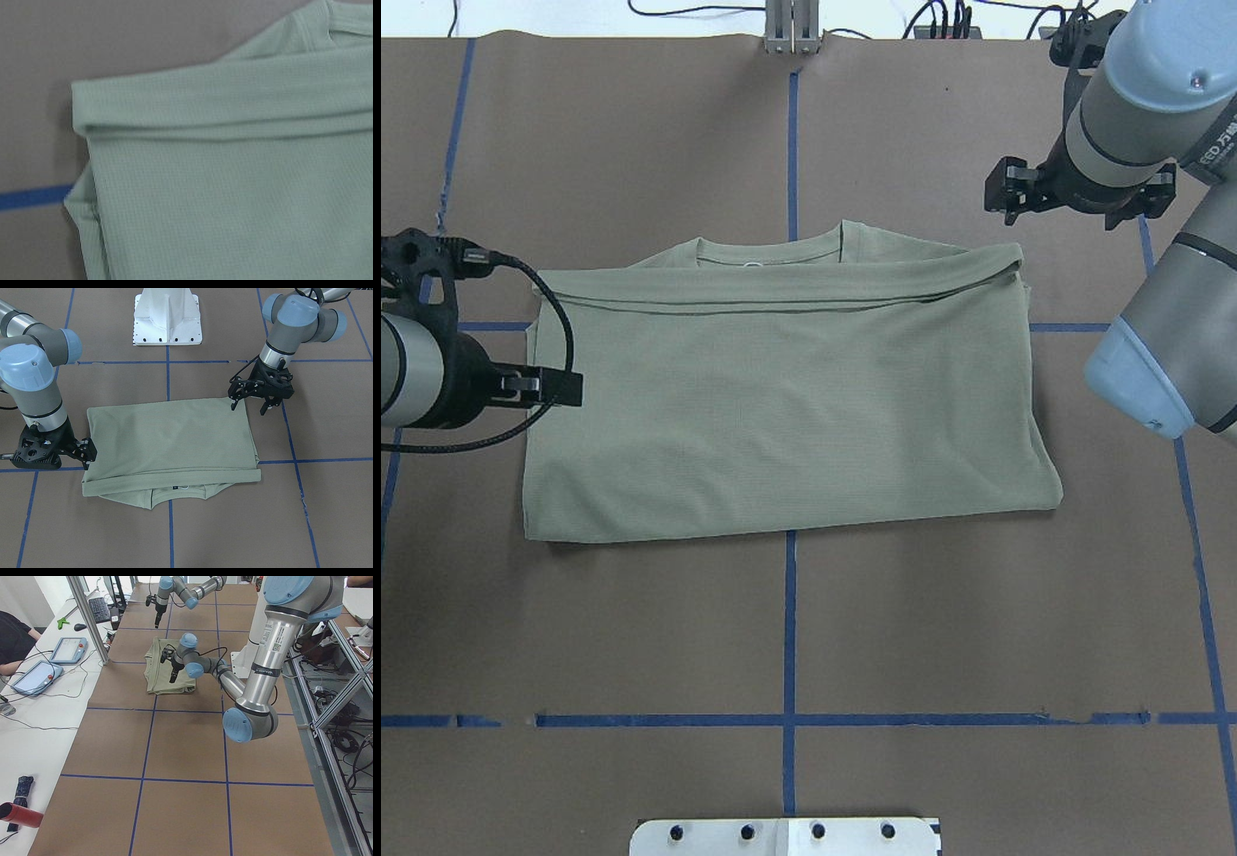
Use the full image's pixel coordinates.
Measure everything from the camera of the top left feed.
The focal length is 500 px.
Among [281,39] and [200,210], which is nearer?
[200,210]

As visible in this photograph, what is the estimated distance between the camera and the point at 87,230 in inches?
10.68

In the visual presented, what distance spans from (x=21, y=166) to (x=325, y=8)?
0.220 meters

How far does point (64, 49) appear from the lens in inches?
11.89

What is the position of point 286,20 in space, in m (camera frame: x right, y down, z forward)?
(0.067, -0.080, 0.331)

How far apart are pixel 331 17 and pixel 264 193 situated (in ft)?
0.435

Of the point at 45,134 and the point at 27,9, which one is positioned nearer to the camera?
the point at 45,134

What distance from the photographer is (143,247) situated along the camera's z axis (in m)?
0.271

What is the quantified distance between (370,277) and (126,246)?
0.444 feet

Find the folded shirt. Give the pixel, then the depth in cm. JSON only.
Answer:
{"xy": [310, 221], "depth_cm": 29.1}

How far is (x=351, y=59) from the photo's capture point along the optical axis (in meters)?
0.328

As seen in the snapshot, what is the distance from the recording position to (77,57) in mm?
302

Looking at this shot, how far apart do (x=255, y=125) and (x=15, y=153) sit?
139mm

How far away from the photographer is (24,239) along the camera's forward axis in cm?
26.7

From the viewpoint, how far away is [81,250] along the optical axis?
27.0 centimetres

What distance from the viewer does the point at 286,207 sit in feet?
0.957

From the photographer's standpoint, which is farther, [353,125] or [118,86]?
[353,125]

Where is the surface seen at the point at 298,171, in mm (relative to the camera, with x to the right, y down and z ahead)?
(66, 18, 301)
